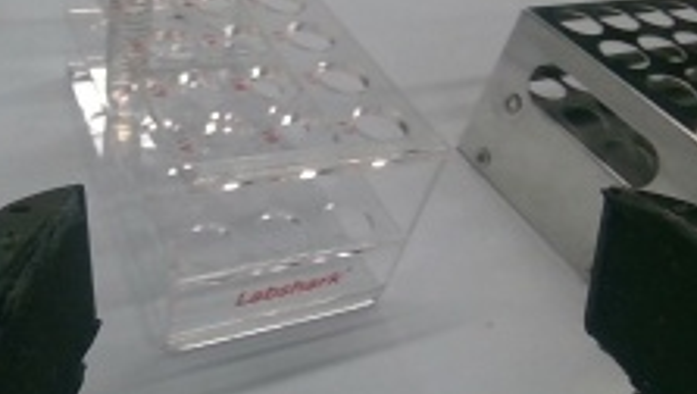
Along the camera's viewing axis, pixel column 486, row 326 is 251 mm out.
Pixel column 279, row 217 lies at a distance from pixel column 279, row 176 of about 28 mm.
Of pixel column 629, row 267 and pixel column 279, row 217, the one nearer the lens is pixel column 629, row 267.
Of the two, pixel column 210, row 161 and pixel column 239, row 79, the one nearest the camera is pixel column 210, row 161.
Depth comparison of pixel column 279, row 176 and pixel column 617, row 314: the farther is pixel column 279, row 176.
